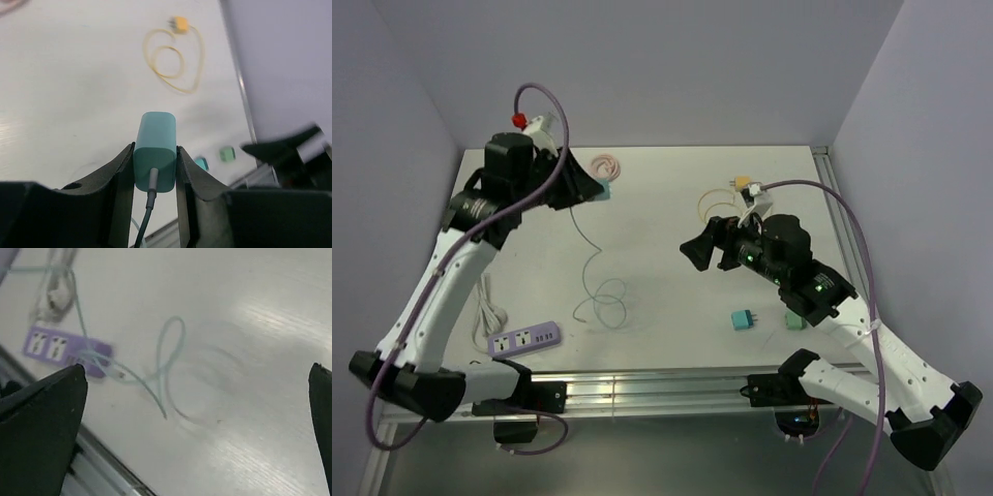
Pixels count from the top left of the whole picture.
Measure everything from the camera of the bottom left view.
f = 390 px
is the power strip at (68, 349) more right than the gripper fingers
No.

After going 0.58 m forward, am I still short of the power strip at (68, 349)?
No.

